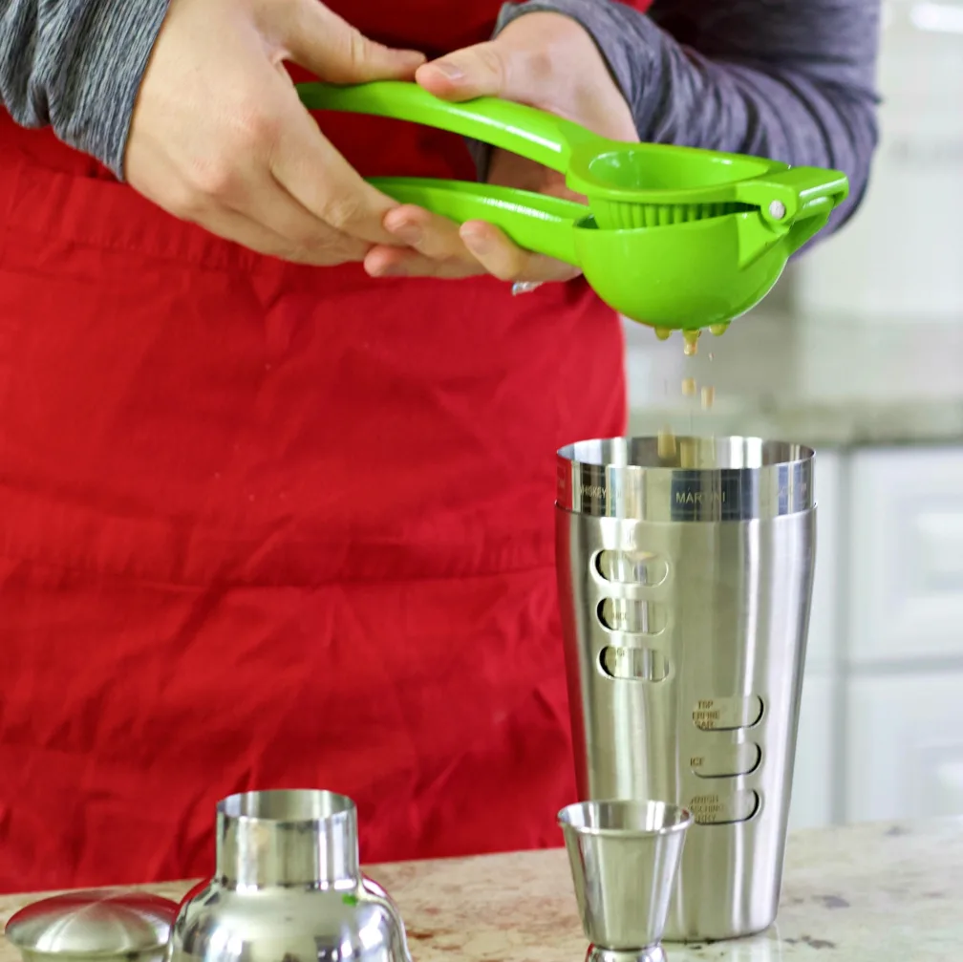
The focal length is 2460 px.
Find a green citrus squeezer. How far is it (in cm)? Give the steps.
Position in the image: (632, 208)
Edges: (302, 100), (791, 254)
Span in the image = √((791 − 302)² + (254 − 100)²) = 513 px
Physical span ≈ 17.7 cm
Distance from the camera = focal length × physical span / span in the image = 2460 × 17.7 / 513 = 84.9 cm
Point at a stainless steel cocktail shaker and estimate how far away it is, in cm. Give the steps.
Position in the image: (692, 649)
Edges: (673, 441), (722, 938)
Span in the image = √((722 − 673)² + (938 − 441)²) = 499 px
Physical span ≈ 17.8 cm
Distance from the camera = focal length × physical span / span in the image = 2460 × 17.8 / 499 = 87.8 cm
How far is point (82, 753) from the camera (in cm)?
107.3
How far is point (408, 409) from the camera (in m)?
1.066
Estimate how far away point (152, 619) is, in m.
1.059
